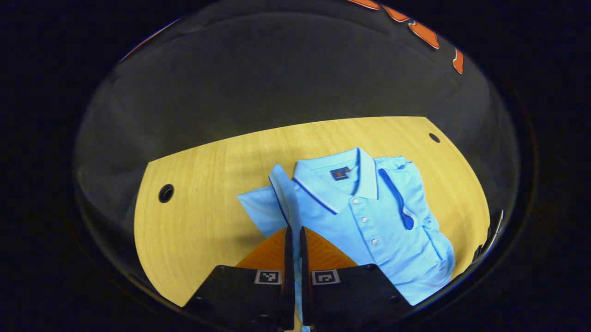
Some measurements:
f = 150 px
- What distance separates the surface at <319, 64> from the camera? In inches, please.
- 7.8 in
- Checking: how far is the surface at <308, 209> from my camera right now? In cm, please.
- 23.1 cm
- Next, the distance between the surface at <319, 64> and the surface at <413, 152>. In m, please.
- 0.342 m
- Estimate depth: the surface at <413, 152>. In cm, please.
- 30.9 cm
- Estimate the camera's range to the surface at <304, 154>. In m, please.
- 0.312 m
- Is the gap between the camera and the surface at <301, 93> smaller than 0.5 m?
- yes
